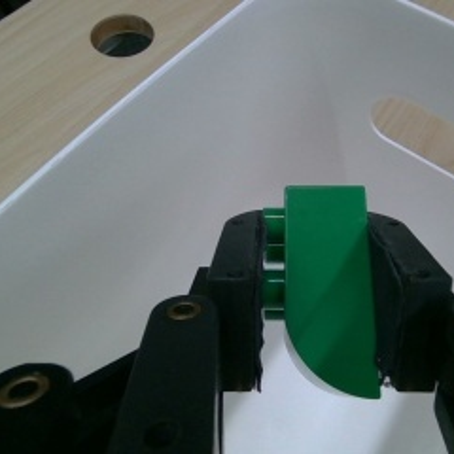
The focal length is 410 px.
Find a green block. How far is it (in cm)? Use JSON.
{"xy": [330, 284], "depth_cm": 9.5}
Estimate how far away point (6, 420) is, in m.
0.053
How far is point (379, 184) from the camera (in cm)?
21.6
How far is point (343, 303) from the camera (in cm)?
9.3
